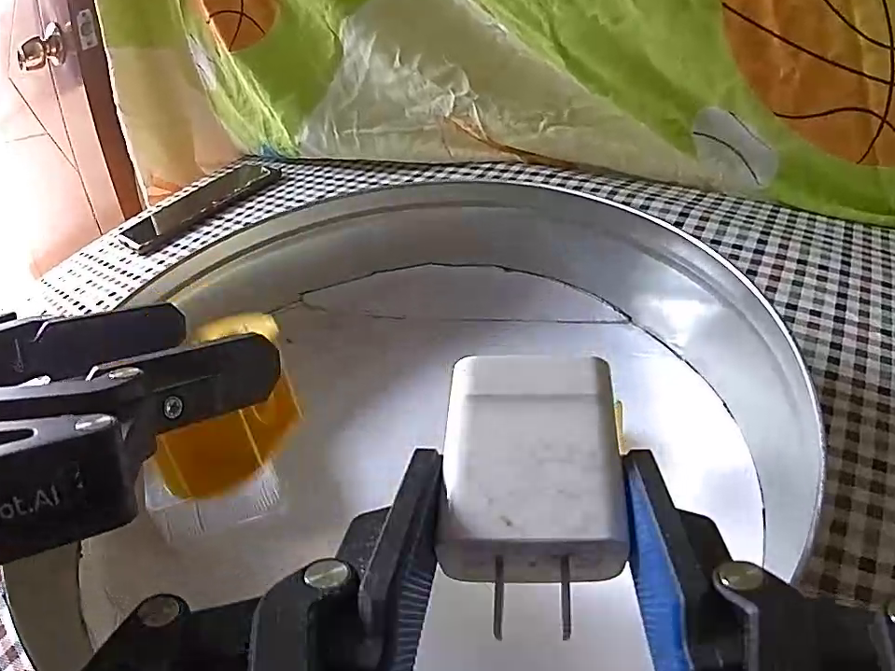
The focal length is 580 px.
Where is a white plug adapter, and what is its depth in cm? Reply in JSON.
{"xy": [534, 484], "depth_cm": 10.8}
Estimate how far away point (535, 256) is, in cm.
28.0
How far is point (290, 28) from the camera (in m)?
0.44
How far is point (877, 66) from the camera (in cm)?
27.9
